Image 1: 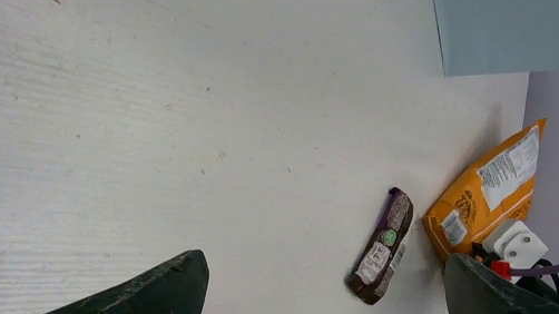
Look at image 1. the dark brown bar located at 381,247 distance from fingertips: 0.31 metres.
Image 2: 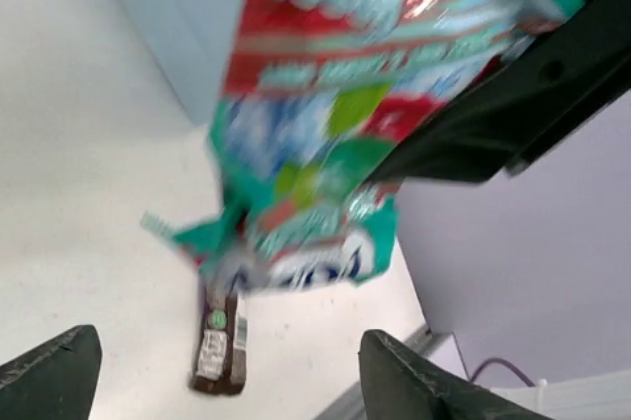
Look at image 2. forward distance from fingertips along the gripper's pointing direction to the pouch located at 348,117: 0.07 metres.
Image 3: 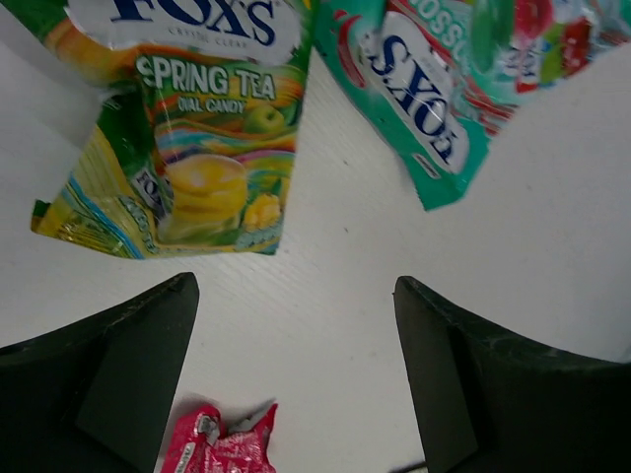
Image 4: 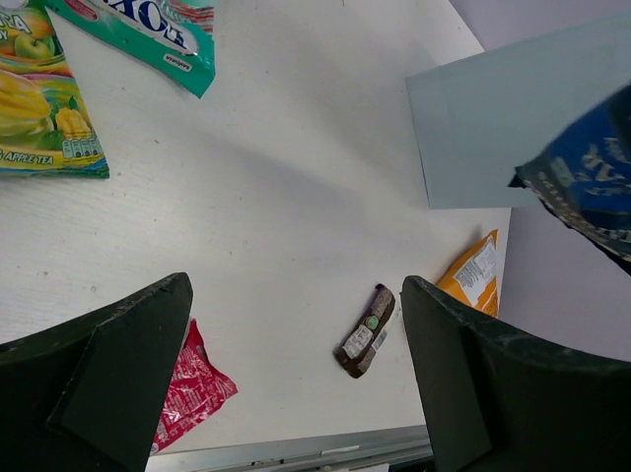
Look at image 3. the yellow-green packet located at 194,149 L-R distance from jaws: Left 0.04 metres.
